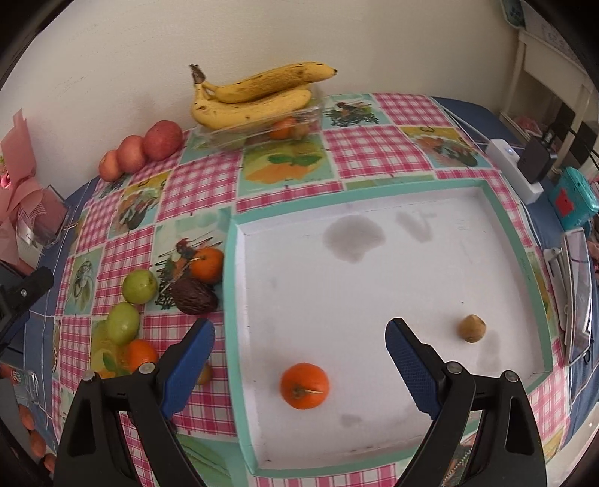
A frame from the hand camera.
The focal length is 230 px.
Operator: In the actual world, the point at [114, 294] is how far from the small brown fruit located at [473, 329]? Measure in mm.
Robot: They're about 393 mm apart.
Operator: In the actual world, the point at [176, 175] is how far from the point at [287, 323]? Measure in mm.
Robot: They're about 282 mm apart.
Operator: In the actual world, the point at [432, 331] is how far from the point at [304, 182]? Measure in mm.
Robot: They're about 198 mm apart.
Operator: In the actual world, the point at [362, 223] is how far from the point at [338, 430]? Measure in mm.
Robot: They're about 187 mm apart.
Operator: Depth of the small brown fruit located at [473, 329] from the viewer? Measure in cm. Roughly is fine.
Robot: Looks like 14 cm.
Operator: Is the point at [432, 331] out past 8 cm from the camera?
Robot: Yes.
